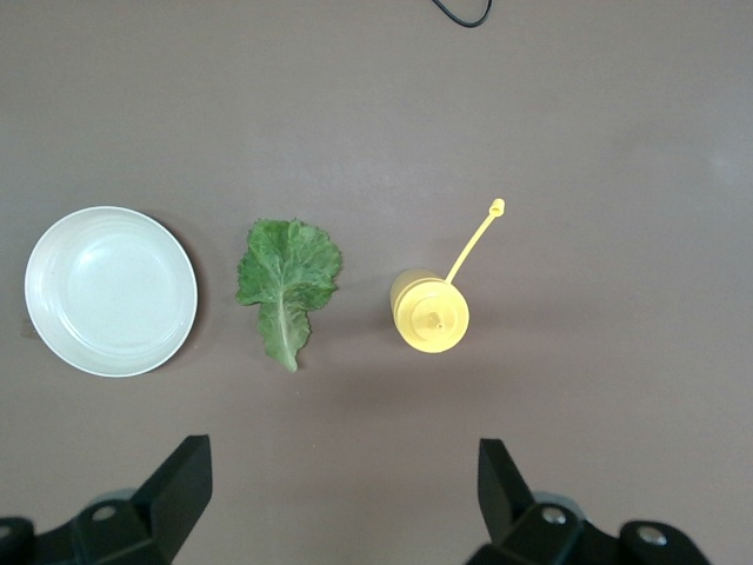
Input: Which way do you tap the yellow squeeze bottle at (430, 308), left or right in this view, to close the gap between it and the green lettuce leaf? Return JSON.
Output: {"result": "left"}
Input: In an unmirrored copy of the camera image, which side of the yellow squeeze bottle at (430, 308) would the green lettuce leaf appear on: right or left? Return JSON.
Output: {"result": "left"}
